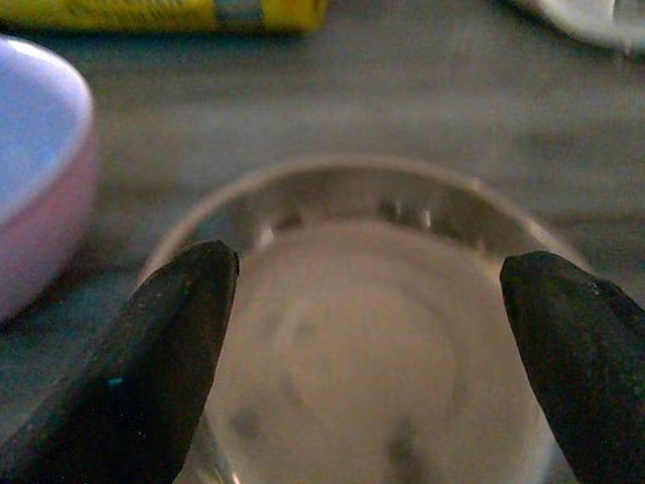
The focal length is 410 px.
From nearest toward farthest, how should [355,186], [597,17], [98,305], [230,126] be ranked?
[98,305] → [355,186] → [230,126] → [597,17]

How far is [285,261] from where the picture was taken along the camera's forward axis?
6.06 inches

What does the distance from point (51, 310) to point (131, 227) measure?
0.04 metres

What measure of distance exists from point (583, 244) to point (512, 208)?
0.03 meters

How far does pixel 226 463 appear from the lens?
4.37 inches

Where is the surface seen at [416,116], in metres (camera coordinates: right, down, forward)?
(0.053, -0.068, 0.232)

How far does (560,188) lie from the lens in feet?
0.65

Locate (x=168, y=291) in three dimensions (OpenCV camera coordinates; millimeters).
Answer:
(-27, 10, 71)

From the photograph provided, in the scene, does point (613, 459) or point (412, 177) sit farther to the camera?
point (412, 177)

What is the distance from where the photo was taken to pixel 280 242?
15.9 centimetres

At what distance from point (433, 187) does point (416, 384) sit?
86 millimetres

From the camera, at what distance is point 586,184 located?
0.661 feet

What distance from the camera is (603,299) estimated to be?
0.07 metres

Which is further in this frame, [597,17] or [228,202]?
[597,17]

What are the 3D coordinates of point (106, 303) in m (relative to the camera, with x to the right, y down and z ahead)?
(-0.075, 0.024, 0.138)

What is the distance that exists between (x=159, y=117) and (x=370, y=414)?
0.590 ft

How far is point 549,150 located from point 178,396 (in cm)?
22.4

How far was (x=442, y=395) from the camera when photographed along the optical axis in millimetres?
127

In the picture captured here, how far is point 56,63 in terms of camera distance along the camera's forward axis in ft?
0.51

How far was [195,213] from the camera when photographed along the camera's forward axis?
0.509 ft

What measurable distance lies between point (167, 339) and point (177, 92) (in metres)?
0.20

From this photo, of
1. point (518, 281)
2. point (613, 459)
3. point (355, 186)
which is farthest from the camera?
point (355, 186)

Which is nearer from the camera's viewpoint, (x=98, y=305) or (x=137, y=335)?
(x=137, y=335)
